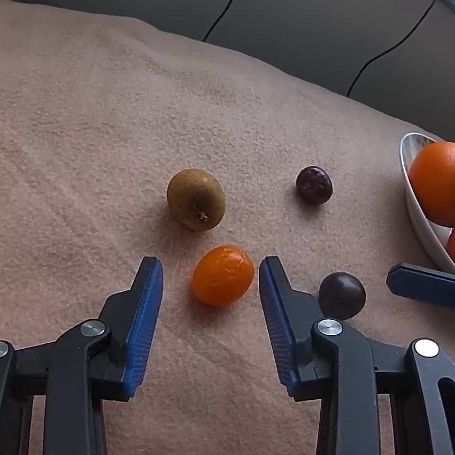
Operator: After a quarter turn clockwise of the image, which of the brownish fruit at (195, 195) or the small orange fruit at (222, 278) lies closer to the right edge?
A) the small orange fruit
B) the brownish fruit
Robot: B)
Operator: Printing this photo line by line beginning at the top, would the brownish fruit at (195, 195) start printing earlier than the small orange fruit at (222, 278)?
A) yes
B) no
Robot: A)
